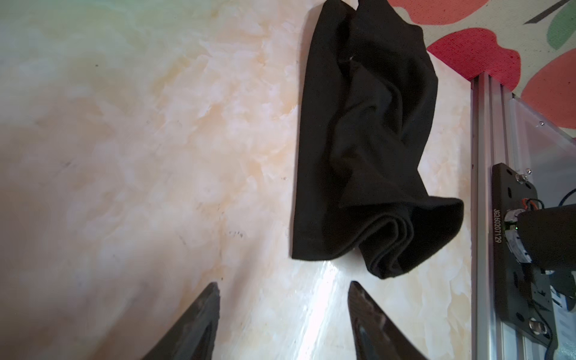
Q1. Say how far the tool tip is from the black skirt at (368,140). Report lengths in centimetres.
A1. approx. 16.1 cm

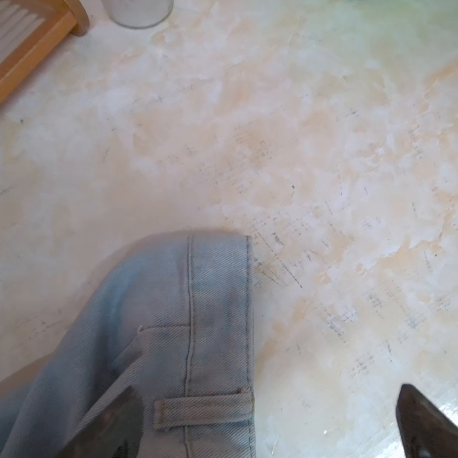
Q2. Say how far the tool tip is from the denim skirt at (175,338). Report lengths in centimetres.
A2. approx. 9.2 cm

